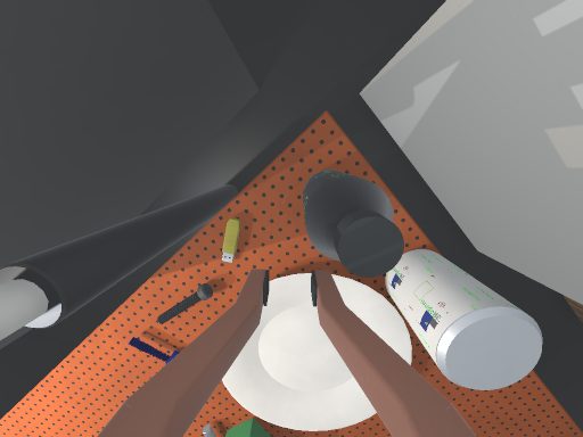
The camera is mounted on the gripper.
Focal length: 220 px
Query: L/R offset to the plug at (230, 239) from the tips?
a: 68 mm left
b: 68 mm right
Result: a
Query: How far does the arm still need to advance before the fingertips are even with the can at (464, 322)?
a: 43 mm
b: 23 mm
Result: b
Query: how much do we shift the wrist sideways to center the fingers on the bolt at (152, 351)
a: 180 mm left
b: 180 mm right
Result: a
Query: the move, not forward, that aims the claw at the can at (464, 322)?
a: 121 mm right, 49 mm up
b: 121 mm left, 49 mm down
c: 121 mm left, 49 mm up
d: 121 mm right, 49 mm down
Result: d
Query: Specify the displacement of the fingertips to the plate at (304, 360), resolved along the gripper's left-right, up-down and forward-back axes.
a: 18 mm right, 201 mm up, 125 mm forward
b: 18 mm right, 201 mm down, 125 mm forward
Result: b
